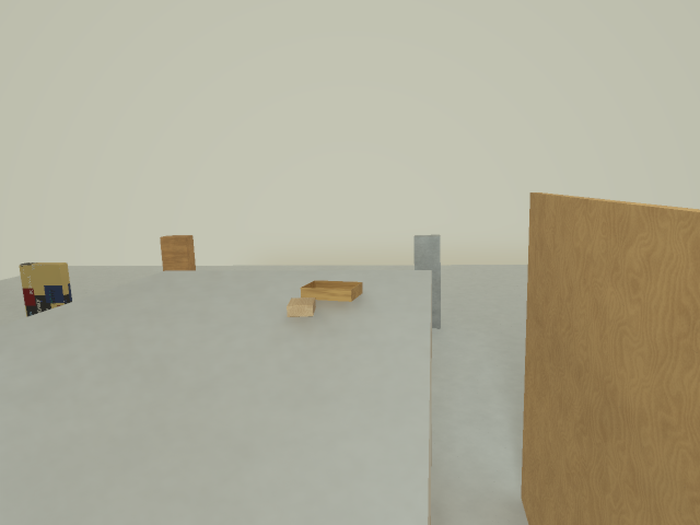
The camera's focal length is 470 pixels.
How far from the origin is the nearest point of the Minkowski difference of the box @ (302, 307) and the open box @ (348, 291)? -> 61 millimeters
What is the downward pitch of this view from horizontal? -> 9 deg
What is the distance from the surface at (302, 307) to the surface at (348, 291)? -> 139 millimeters
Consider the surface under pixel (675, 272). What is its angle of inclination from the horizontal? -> 90 deg
